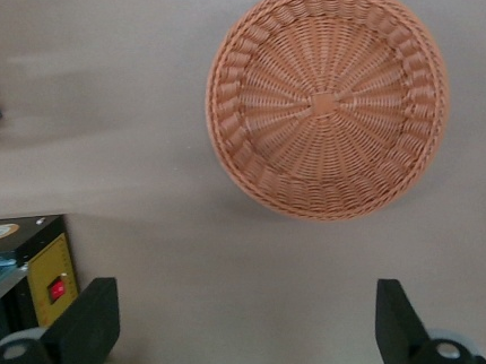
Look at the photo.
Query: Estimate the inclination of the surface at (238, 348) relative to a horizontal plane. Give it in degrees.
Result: Around 0 degrees
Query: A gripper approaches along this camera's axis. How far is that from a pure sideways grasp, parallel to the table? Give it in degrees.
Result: Around 72 degrees
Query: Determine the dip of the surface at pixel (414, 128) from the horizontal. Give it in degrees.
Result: Around 54 degrees
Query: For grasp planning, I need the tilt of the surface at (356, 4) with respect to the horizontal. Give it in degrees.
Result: Around 63 degrees
